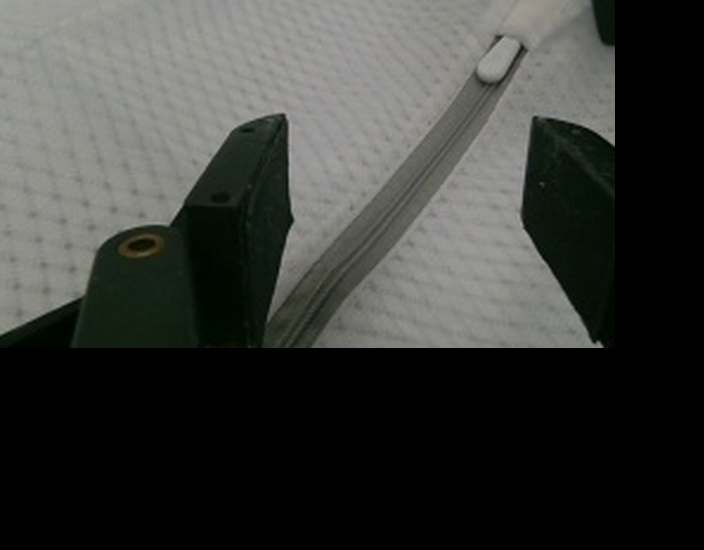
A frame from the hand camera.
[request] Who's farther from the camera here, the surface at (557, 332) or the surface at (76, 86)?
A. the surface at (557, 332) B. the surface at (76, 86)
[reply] B.
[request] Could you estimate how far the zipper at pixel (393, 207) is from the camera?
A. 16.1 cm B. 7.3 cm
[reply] A.
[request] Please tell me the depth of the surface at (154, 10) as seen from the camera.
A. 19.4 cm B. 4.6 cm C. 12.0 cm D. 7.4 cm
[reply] A.
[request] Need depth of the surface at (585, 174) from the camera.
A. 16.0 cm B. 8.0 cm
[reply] B.
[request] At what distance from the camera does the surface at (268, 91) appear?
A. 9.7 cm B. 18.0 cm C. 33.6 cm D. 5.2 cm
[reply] B.
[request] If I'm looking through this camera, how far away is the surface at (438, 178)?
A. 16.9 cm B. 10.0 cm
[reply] A.
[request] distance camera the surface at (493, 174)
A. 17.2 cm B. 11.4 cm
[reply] A.
